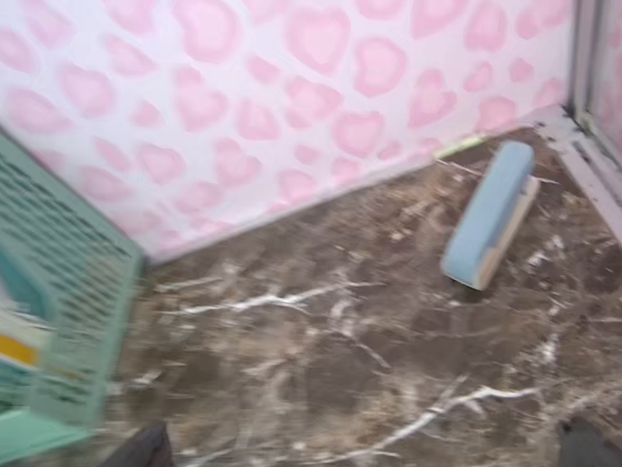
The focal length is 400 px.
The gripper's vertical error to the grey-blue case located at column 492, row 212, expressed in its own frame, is 84 millimetres down.
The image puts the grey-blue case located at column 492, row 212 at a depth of 393 millimetres.
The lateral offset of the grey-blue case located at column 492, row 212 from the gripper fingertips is 124 millimetres to the right.
